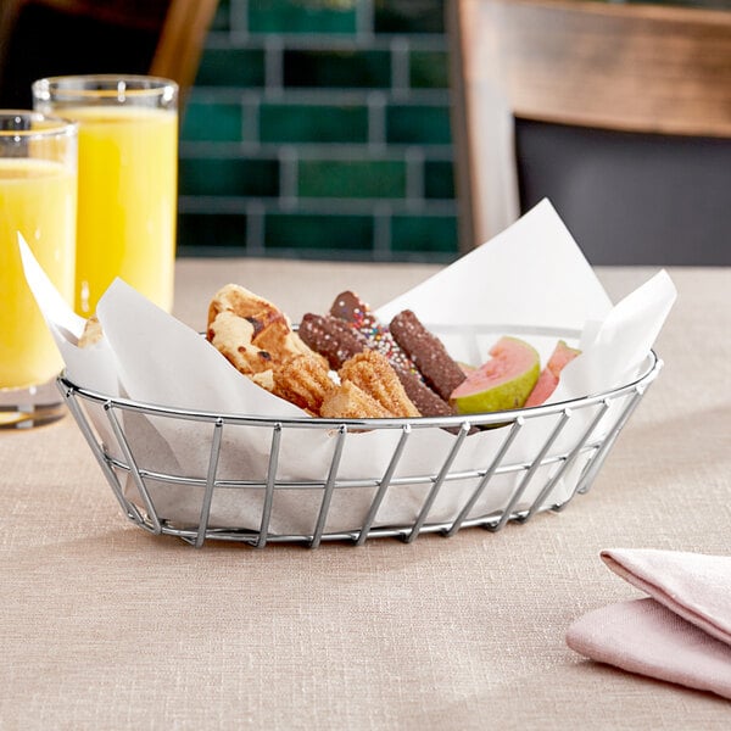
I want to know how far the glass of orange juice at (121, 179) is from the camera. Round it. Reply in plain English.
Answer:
105 cm or so.
